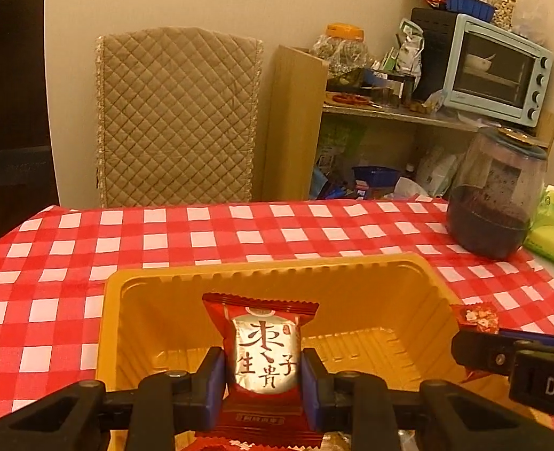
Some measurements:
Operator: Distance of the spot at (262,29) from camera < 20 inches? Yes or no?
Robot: No
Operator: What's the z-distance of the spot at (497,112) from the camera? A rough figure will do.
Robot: Approximately 45 inches.
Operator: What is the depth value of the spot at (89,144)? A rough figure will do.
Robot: Roughly 47 inches from the viewpoint.
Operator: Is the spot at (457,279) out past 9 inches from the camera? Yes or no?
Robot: Yes
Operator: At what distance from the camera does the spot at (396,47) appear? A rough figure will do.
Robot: The spot at (396,47) sits about 48 inches away.
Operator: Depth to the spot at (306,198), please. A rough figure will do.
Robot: Its depth is about 41 inches.
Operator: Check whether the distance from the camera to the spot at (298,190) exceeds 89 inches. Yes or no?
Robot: No
